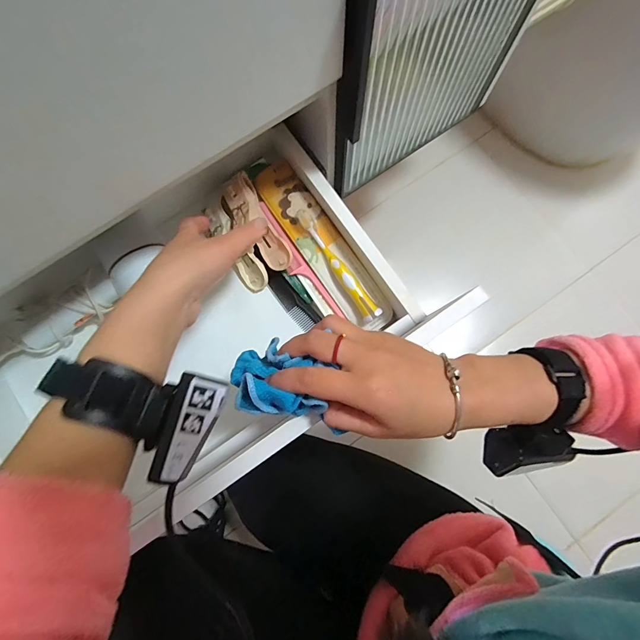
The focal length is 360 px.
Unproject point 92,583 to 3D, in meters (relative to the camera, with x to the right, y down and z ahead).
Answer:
(-0.111, 0.128, 0.174)

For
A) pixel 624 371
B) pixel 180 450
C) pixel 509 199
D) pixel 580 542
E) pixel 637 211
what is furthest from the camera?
pixel 637 211

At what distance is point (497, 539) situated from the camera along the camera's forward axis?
419 millimetres

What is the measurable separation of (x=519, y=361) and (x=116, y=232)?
16.31 inches

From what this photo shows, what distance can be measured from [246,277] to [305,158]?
153 millimetres

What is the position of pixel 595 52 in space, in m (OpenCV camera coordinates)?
(0.520, -0.504, 0.671)

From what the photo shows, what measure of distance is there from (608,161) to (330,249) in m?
0.906

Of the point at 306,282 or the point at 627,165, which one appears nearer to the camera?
the point at 306,282

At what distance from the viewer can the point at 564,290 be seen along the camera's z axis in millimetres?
885

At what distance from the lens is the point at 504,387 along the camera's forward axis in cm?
25.3

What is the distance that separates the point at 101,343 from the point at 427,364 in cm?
21.4

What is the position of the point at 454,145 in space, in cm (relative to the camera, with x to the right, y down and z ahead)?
(31.8, -41.3, 84.1)

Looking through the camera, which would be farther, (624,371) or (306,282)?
(306,282)

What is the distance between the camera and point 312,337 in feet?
0.831

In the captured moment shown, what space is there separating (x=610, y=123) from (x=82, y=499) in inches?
43.52

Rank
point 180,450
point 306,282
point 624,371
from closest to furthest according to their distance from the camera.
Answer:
1. point 180,450
2. point 624,371
3. point 306,282

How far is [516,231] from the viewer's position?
874mm

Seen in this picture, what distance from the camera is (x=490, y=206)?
2.863 feet

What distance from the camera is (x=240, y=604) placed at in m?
0.395

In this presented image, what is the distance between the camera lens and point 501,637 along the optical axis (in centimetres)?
20.7

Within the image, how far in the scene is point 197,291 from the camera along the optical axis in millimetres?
263

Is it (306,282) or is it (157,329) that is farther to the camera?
(306,282)

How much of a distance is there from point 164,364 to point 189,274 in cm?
6.7
